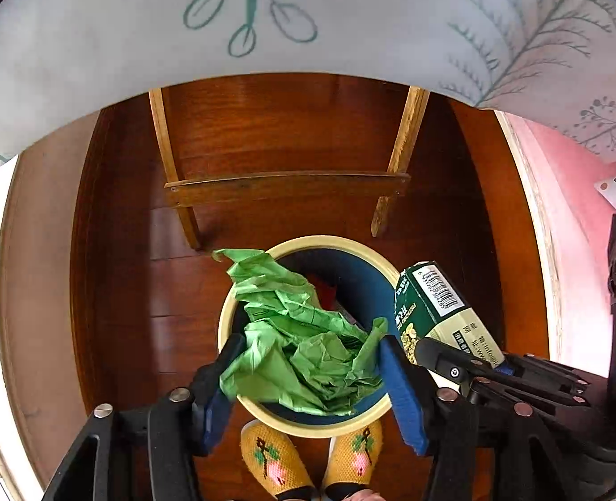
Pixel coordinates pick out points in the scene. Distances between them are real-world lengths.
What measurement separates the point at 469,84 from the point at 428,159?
2.217 ft

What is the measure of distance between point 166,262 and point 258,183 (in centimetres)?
28.3

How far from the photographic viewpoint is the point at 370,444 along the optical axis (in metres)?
0.436

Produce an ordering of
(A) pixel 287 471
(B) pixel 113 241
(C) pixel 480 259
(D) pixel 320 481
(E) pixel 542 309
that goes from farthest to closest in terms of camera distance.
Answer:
(C) pixel 480 259
(B) pixel 113 241
(D) pixel 320 481
(A) pixel 287 471
(E) pixel 542 309

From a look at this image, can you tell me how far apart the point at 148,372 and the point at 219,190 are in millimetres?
412

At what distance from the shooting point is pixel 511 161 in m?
0.383

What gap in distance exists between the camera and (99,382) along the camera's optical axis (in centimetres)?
42.9

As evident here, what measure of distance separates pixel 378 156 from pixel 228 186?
410 mm

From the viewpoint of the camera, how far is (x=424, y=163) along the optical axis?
665mm

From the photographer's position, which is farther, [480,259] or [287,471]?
[480,259]

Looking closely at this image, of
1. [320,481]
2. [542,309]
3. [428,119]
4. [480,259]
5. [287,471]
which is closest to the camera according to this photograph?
[542,309]

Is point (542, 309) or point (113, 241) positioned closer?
point (542, 309)

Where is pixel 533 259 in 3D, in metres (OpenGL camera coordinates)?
(0.385, -0.005, -0.352)

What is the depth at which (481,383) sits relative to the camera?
0.083m

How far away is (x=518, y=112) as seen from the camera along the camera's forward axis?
8.6 cm

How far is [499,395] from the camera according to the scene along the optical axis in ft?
0.241

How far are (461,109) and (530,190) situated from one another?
27.8 cm

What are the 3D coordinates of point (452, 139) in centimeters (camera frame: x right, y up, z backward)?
(43.6, 34.6, -70.6)

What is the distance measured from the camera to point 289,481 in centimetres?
37.1

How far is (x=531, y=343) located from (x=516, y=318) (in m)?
0.062

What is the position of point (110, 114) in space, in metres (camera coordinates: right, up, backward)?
(-0.539, 0.387, -0.543)

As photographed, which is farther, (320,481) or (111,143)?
(111,143)

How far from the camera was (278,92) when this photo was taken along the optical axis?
0.660 metres
